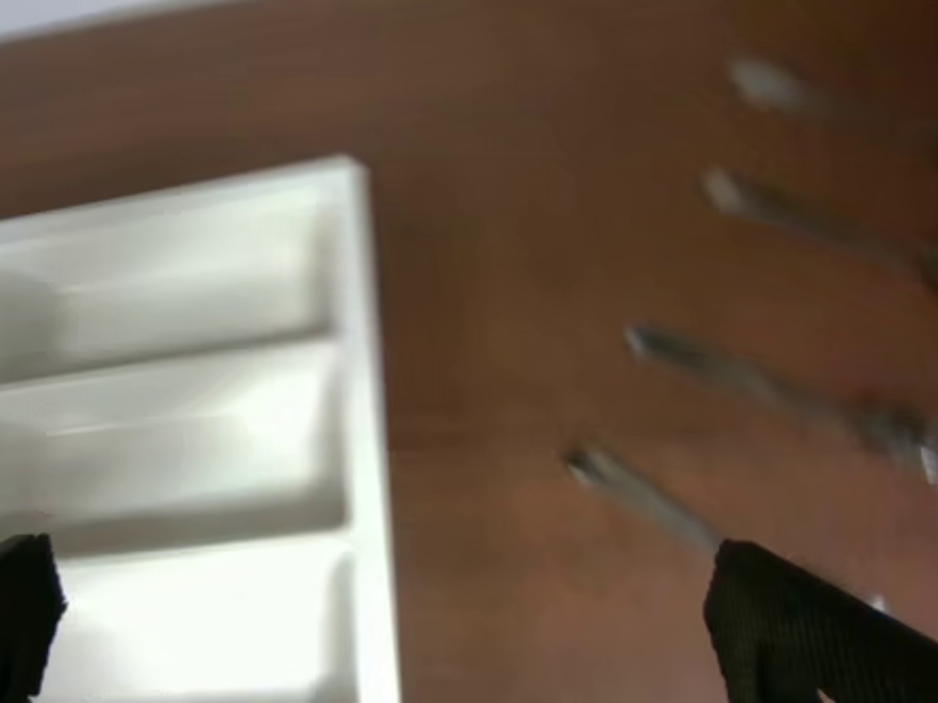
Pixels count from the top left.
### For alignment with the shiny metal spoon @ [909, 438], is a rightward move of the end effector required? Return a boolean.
true

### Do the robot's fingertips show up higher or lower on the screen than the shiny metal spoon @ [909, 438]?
lower

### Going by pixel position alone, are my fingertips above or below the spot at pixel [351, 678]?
above

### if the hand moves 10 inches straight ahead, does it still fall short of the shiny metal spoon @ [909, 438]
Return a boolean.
false

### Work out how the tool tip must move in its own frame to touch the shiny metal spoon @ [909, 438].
10.2 inches to the right, 4.7 inches down, 8.2 inches forward

